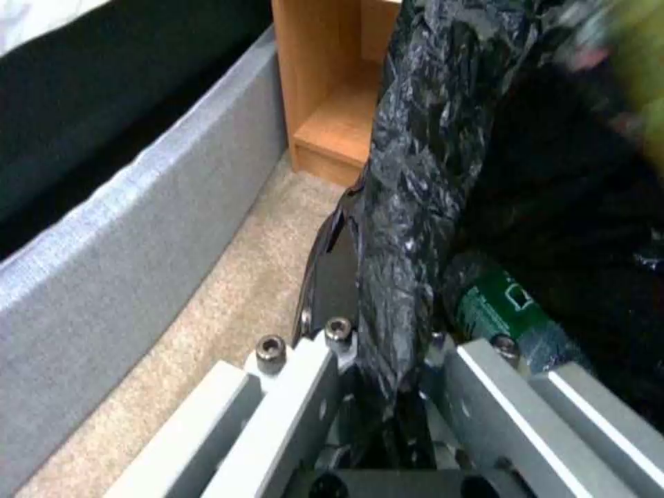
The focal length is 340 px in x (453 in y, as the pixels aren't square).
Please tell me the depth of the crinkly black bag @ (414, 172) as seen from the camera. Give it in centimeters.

Roughly 9.3 centimeters.

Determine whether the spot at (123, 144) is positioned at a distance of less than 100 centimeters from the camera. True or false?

True

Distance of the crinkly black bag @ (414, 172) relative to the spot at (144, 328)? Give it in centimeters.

~49.8 centimeters

